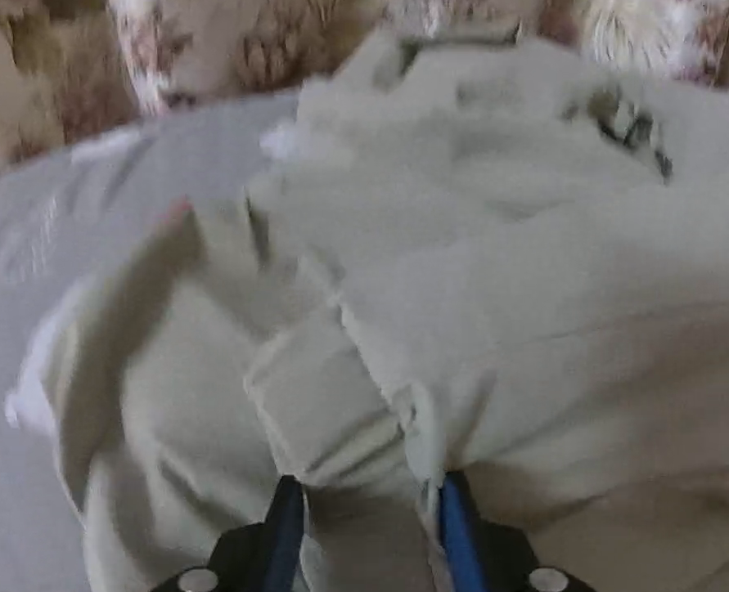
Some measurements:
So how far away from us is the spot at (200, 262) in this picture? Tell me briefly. Close to 174 mm.
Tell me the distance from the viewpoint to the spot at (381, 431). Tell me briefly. Looks like 116 mm.
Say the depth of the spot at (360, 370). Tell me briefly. Looks like 122 mm.
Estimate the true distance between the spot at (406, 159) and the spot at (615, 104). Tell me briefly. Roughly 177 mm.
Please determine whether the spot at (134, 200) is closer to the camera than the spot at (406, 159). No.
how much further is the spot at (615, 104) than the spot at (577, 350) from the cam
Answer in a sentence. The spot at (615, 104) sits 162 mm further back.
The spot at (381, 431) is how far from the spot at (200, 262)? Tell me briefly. About 97 mm apart.
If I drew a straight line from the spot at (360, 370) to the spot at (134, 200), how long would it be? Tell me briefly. approx 217 mm
